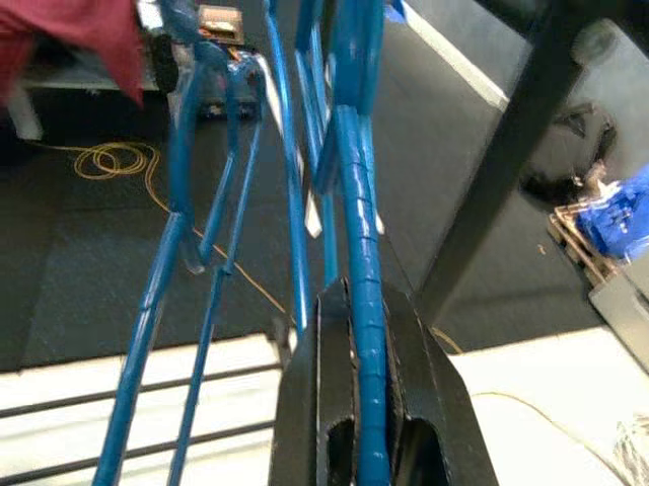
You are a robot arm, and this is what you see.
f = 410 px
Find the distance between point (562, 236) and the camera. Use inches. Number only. 52.1
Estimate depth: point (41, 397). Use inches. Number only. 30.0
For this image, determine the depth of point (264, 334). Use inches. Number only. 35.8
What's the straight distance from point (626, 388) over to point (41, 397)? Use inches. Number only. 53.1
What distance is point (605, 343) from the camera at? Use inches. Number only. 44.0
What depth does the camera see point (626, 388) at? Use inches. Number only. 40.7
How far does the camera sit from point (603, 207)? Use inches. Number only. 51.3
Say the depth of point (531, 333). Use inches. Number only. 42.6
